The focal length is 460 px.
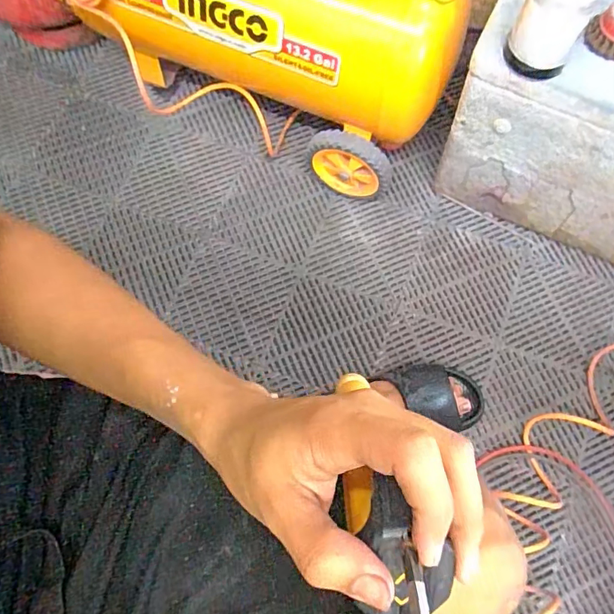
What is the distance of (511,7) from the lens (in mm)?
620

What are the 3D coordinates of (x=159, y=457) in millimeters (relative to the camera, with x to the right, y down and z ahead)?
(-107, 112, 348)

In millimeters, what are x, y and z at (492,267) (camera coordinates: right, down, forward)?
(360, -75, 861)

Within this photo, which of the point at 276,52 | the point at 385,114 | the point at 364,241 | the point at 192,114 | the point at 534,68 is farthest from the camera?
the point at 192,114

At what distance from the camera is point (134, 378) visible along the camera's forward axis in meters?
0.27

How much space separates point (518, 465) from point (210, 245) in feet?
2.27

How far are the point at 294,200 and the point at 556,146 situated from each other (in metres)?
0.47

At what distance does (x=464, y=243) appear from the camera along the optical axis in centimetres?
88.0

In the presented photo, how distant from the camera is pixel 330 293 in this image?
877 millimetres

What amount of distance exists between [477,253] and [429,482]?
786 millimetres

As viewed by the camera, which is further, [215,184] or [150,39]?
[215,184]

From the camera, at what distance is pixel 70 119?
40.95 inches

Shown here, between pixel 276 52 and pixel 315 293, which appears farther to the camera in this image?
pixel 315 293

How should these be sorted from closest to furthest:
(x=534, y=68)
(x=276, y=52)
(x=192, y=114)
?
(x=534, y=68), (x=276, y=52), (x=192, y=114)

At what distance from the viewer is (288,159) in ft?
3.14

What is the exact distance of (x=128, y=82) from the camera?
42.83 inches

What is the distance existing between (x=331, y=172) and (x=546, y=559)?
766mm

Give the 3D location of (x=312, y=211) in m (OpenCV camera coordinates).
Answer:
(0.016, -0.186, 0.922)

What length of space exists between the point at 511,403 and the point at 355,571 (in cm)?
71.6

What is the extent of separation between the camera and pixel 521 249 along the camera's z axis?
2.834ft

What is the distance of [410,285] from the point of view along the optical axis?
0.86 metres
